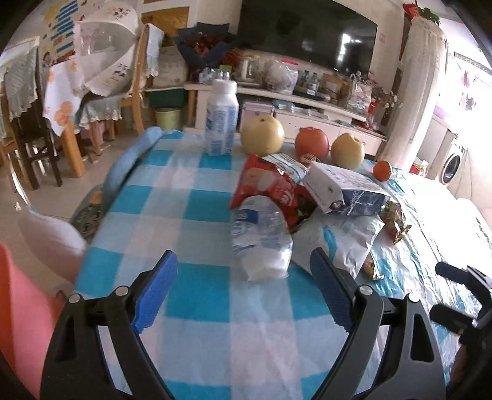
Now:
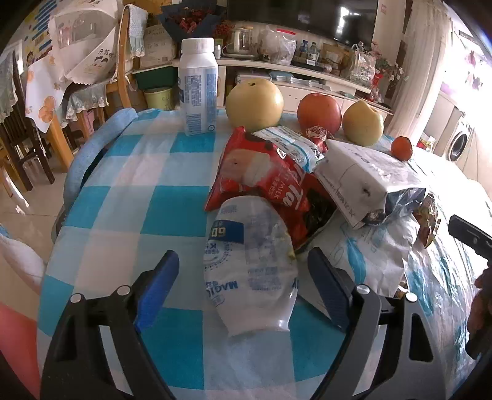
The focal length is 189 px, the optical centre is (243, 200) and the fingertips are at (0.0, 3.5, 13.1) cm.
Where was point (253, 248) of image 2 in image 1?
[263, 227]
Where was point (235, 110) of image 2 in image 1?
[248, 140]
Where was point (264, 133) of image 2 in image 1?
[269, 158]
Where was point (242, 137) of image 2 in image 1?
[255, 160]
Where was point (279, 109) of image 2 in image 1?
[281, 140]
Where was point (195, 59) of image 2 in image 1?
[222, 98]
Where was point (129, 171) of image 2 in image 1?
[167, 177]
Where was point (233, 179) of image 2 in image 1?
[250, 186]
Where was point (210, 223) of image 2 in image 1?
[233, 214]
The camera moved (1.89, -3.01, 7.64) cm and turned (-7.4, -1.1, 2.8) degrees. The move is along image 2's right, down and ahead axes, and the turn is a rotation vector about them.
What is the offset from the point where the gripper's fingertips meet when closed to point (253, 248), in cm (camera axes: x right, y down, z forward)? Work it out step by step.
Same point in image 1: (263, 227)
Lens distortion: small
Corrected for the turn = (263, 227) rotated by (7.4, 1.1, -2.8) degrees = (267, 201)
Shift in y = 201 - 248 = -47 px
Pixels from centre = 201 - 200 = 1 px
Depth = (focal length · move down - pixels from centre · move ahead) / shift = (189 · (-3.01) - 1 · 7.64) / (-47) = (-568.89 - 7.64) / (-47) = -576.53 / (-47) = 12.3 cm
Right of the camera = (x - centre x) · depth / focal length = (253 - 243) · 12.3 / 189 = 0.7 cm
Down from the camera = (y - centre y) · depth / focal length = (248 - 200) · 12.3 / 189 = 3.1 cm
Offset = (right, down, depth) - fingertips = (0.7, 3.1, 12.3) - (0.0, 3.5, 13.1) = (0.7, -0.4, -0.8) cm
Would closing now pinch that exact spot? yes
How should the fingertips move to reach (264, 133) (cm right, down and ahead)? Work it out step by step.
Same point in image 1: (269, 158)
Lens distortion: small
Corrected for the turn = (269, 158) rotated by (7.4, 1.1, -2.8) degrees = (271, 130)
Shift in x = 271 - 264 = 7 px, too small to triangulate
Estimated depth ≈ 20.9 cm
Right of the camera ≈ 2.5 cm
Down from the camera ≈ -7.8 cm
Offset = (right, down, depth) - fingertips = (2.5, -7.8, 20.9) - (0.0, 3.5, 13.1) = (2.5, -11.3, 7.8) cm
Would closing now pinch that exact spot? no
